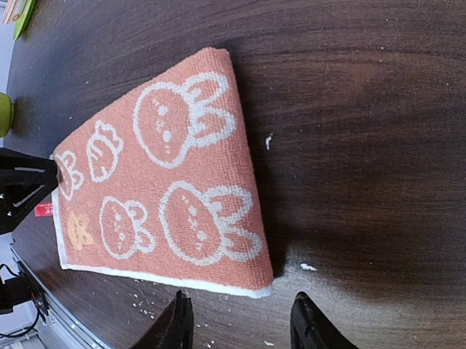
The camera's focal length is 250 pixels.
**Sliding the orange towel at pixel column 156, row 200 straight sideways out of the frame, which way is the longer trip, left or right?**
right

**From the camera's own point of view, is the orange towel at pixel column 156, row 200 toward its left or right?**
left

